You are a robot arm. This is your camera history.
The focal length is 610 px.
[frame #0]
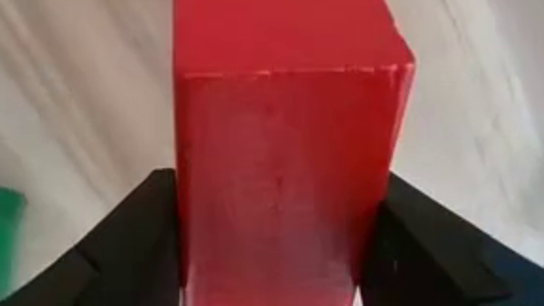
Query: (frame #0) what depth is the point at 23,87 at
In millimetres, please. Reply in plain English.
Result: Seen from the camera, the point at 23,87 lies at a depth of 168 mm.
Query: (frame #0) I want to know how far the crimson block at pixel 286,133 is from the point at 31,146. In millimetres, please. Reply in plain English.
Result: Straight-line distance, the crimson block at pixel 286,133 to the point at 31,146: 126 mm.
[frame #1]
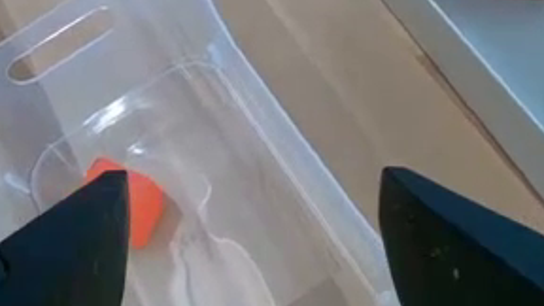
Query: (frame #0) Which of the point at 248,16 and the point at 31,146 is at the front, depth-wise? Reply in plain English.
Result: Comparing how far the point at 248,16 and the point at 31,146 are from the camera, the nearer is the point at 248,16.
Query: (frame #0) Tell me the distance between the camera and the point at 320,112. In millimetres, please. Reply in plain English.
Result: From the lens, the point at 320,112 is about 76 mm away.
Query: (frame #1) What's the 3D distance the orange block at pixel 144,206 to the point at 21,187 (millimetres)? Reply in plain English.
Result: The distance of the orange block at pixel 144,206 from the point at 21,187 is about 81 mm.
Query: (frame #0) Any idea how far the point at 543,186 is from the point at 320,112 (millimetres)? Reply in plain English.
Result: As the crow flies, the point at 543,186 to the point at 320,112 is 153 mm.
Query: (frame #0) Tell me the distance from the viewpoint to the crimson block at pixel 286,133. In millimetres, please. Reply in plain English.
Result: The scene depth at the crimson block at pixel 286,133 is 77 mm.
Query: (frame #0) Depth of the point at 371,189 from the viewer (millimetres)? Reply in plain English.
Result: The point at 371,189 sits 86 mm from the camera.
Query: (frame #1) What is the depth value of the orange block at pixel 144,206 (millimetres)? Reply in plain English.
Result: The distance between the lens and the orange block at pixel 144,206 is 289 mm.
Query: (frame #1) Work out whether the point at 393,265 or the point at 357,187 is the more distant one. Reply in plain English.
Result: When the point at 393,265 and the point at 357,187 are compared by camera distance, the farther is the point at 357,187.
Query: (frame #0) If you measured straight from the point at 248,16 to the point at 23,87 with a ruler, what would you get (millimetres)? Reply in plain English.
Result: The distance of the point at 248,16 from the point at 23,87 is about 112 mm.
